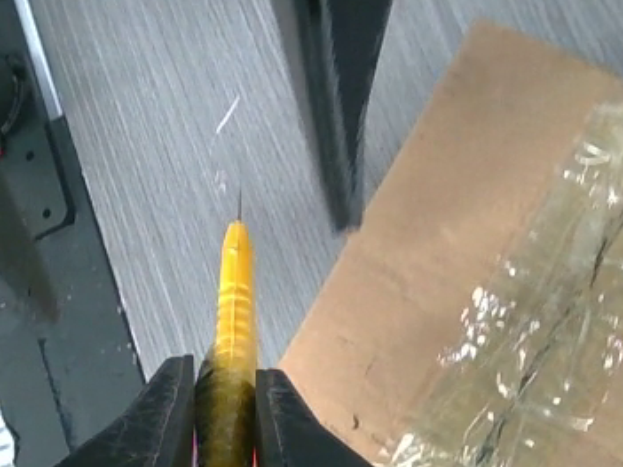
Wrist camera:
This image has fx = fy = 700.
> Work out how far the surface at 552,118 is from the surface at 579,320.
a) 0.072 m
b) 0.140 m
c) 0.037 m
a)
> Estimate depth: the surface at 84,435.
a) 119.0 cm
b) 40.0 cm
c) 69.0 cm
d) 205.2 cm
b)
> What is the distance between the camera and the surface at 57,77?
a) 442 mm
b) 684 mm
a)
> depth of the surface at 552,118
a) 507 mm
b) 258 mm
b)
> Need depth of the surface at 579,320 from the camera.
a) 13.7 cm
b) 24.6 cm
b)
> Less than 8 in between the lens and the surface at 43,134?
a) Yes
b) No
b)
